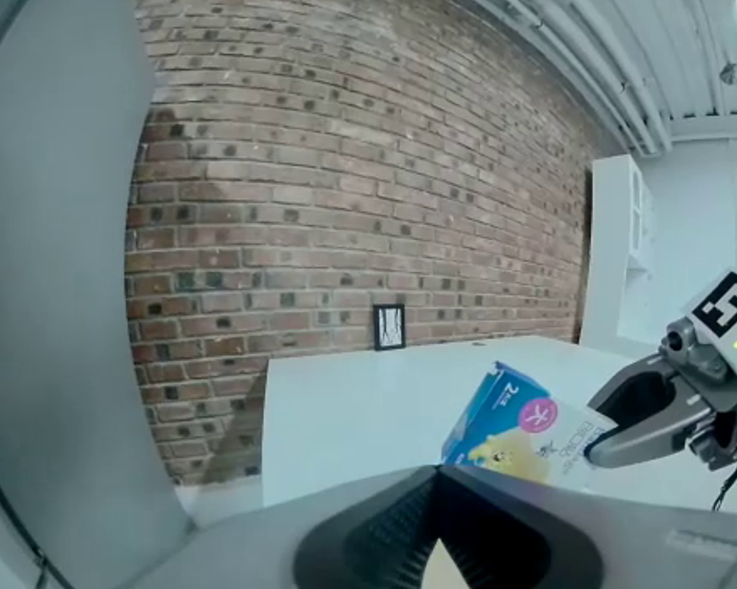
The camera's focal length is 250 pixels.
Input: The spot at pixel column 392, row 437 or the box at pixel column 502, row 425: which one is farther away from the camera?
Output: From the camera's viewpoint, the farther of the spot at pixel column 392, row 437 and the box at pixel column 502, row 425 is the spot at pixel column 392, row 437.
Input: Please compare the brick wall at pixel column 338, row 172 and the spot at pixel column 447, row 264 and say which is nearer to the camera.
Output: Looking at the brick wall at pixel column 338, row 172 and the spot at pixel column 447, row 264, what sits nearer the lens is the brick wall at pixel column 338, row 172.
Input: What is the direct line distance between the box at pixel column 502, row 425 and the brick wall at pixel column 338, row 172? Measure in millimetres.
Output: As the crow flies, the box at pixel column 502, row 425 to the brick wall at pixel column 338, row 172 is 818 mm.
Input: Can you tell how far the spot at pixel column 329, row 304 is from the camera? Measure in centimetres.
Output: The z-distance from the camera to the spot at pixel column 329, row 304 is 80.0 cm.
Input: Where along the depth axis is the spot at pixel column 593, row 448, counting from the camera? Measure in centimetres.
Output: Measured from the camera, the spot at pixel column 593, row 448 is 11.8 cm away.
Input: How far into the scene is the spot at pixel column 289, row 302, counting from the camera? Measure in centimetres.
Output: The spot at pixel column 289, row 302 is at a depth of 75.8 cm.
